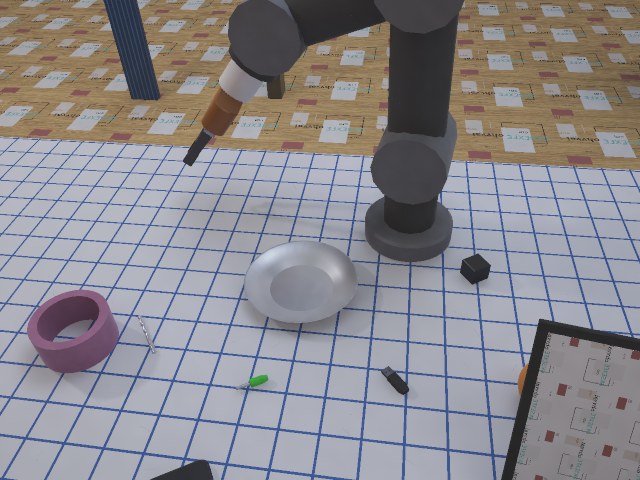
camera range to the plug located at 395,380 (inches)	26.0
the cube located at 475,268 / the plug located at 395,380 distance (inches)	8.3
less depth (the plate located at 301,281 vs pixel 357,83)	plate located at 301,281
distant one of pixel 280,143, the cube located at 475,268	pixel 280,143
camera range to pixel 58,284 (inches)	32.0
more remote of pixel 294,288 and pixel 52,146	pixel 52,146
